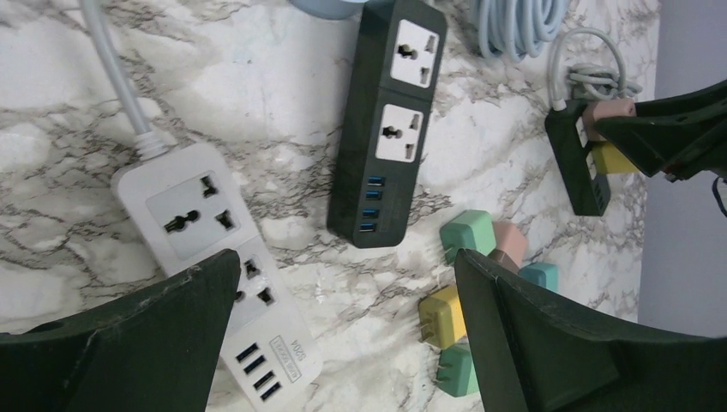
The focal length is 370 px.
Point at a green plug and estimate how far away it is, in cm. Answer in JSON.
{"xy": [468, 232], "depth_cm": 32.5}
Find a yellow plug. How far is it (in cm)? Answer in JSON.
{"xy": [440, 309], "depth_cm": 31.7}
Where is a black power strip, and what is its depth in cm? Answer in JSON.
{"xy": [402, 32], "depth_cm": 22.1}
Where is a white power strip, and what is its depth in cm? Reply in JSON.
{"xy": [177, 192], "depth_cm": 17.4}
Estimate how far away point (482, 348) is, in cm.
11.9
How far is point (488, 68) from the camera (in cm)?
36.6
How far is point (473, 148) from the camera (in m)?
0.362
